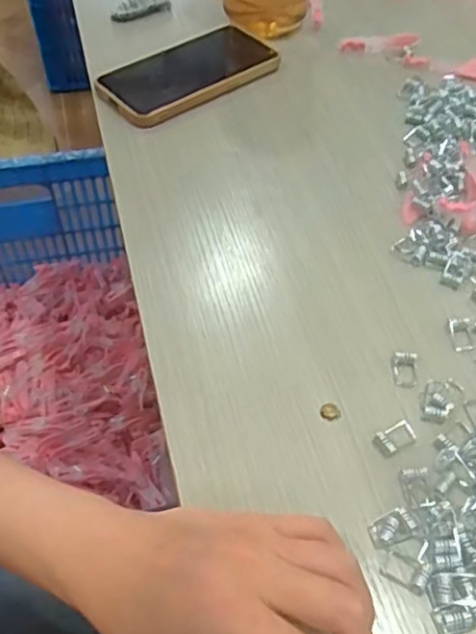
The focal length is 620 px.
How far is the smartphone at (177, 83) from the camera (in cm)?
54.6
